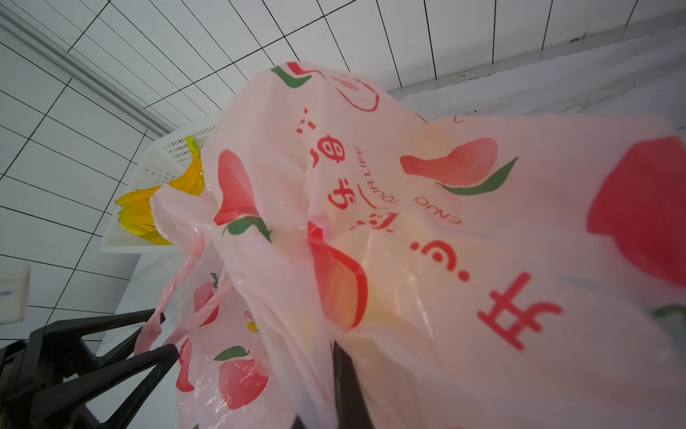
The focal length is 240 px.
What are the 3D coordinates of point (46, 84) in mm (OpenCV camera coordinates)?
(-658, -269, 511)

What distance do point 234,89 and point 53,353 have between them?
1.604ft

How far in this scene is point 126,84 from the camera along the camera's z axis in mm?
575

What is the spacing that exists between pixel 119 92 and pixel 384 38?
2.227ft

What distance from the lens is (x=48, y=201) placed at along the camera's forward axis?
50.9 centimetres

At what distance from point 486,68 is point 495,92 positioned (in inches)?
2.36

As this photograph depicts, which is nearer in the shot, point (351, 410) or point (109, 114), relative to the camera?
point (351, 410)

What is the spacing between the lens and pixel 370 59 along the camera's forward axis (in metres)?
0.406

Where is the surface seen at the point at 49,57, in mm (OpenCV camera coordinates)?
(-646, -321, 507)

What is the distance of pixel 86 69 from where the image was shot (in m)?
0.548

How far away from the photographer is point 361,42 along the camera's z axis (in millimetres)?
385

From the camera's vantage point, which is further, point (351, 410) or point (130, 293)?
point (130, 293)

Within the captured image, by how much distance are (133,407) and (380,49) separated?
0.481 m

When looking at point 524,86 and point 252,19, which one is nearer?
point 524,86

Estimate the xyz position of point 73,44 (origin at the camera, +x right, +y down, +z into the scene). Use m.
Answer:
(-0.578, -0.339, 0.497)

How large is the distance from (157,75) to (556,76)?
0.719 metres

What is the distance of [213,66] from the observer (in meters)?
0.476

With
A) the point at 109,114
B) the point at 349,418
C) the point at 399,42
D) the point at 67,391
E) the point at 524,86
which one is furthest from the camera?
the point at 109,114

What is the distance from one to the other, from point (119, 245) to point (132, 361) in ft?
1.520

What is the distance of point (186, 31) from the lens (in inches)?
16.61

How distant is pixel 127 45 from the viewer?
0.473 m

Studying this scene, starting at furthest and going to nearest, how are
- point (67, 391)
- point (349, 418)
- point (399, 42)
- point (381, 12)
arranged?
1. point (399, 42)
2. point (381, 12)
3. point (67, 391)
4. point (349, 418)

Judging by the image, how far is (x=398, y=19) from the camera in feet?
1.140
